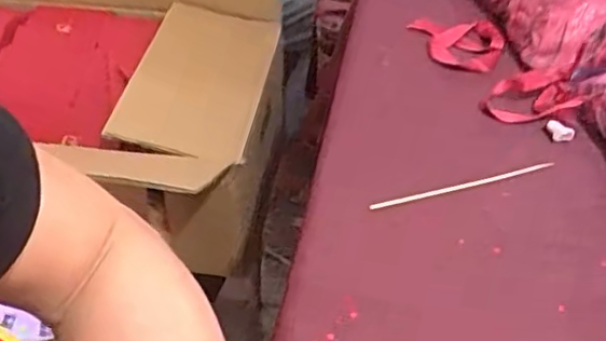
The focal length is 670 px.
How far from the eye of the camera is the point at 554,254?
57.6cm

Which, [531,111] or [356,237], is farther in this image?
[531,111]

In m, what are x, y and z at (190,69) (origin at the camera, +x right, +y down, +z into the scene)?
(-0.211, -0.189, 1.289)

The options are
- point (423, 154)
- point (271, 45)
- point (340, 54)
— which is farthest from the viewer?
point (271, 45)

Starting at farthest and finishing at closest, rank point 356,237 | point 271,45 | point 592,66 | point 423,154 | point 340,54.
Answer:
point 271,45 → point 340,54 → point 592,66 → point 423,154 → point 356,237

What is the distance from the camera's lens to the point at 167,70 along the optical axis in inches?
51.80

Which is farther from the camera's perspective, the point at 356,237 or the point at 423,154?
the point at 423,154

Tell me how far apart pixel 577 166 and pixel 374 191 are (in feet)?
0.69

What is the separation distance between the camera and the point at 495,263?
572 millimetres

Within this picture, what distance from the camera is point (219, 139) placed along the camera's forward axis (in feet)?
4.42

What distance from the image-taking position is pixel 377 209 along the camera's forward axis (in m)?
0.61

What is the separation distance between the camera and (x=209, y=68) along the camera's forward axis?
4.142 ft

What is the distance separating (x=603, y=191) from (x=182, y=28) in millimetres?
836

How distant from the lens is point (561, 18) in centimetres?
75.8

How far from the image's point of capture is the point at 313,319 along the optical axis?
1.690 feet

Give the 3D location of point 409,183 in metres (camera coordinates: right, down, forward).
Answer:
(0.101, 0.013, 0.629)

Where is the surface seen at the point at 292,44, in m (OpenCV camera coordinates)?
(-0.022, -0.288, 1.564)

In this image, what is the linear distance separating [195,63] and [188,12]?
0.11 m

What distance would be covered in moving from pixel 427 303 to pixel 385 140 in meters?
0.21

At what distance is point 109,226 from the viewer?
30.9cm

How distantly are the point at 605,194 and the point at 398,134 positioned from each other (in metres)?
0.21

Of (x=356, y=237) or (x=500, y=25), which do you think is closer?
(x=356, y=237)

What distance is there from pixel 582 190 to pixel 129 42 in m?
0.80
